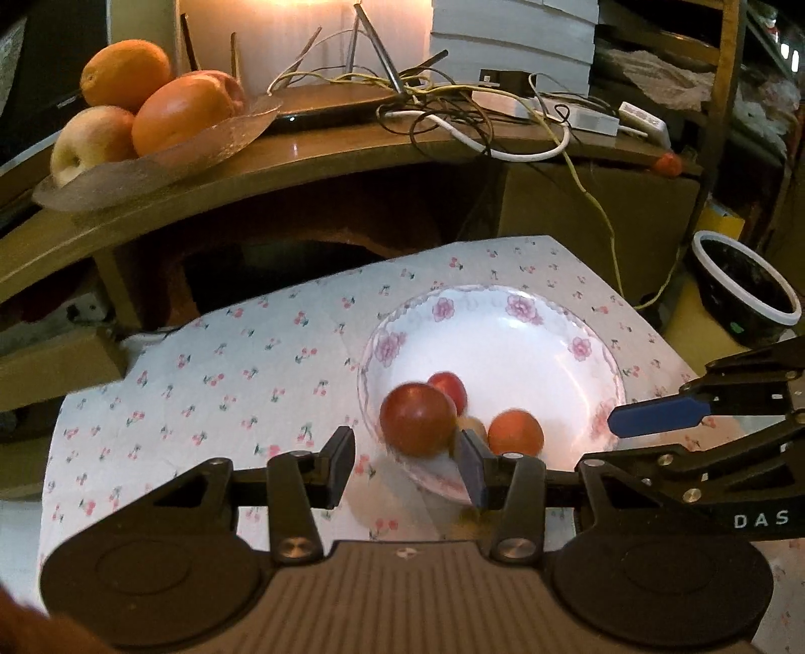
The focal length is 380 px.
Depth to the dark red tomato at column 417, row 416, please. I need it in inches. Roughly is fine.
Around 8 inches.
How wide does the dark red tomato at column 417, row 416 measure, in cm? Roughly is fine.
It measures about 4 centimeters.
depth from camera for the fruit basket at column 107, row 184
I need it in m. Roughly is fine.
Approximately 0.19 meters.
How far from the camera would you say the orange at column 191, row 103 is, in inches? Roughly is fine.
I'd estimate 8 inches.
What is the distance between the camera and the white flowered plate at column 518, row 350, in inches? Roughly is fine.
Around 11 inches.
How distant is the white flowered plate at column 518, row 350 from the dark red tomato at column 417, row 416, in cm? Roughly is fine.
Around 13 centimeters.
